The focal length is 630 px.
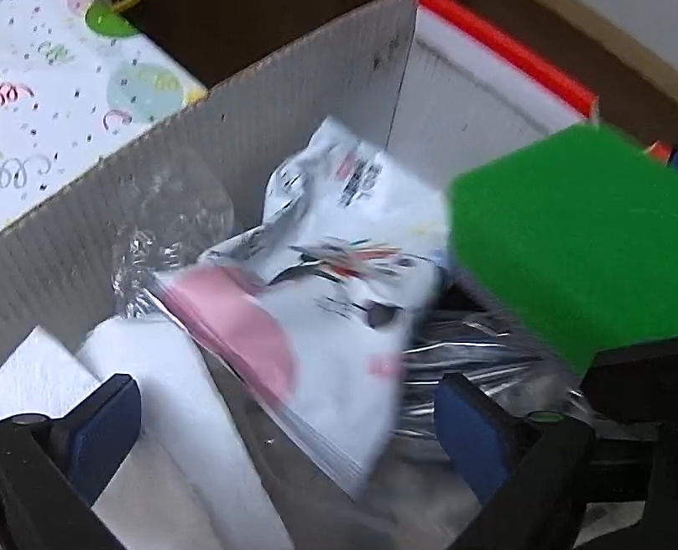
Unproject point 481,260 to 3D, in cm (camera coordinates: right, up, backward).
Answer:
(3.7, 0.4, -16.1)

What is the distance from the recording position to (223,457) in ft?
0.474

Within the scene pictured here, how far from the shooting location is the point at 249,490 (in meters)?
0.141

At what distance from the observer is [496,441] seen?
10.9 cm

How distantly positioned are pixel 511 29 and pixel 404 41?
1532mm

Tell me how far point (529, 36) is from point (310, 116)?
1.577 meters

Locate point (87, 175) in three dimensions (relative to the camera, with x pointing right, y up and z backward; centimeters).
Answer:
(-7.2, 2.8, -16.9)

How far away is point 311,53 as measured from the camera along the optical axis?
0.708 feet

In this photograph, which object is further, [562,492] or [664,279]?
[664,279]

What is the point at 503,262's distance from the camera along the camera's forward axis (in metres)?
0.156

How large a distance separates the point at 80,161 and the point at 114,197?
0.463 ft

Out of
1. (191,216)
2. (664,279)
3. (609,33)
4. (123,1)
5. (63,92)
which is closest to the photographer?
(664,279)

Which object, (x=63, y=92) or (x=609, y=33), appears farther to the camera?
(x=609, y=33)

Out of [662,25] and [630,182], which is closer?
[630,182]

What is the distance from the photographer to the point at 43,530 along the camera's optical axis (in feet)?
0.213

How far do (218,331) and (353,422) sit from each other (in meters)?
0.040

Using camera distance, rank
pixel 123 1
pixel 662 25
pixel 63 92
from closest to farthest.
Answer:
pixel 63 92 → pixel 123 1 → pixel 662 25

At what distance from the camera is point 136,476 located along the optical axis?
0.489 feet

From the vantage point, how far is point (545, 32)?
5.308 ft

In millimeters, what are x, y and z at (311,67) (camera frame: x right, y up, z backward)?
(-9, 76, -222)

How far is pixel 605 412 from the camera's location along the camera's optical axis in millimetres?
124

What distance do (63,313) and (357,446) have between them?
11.2cm

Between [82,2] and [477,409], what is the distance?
38.1 centimetres
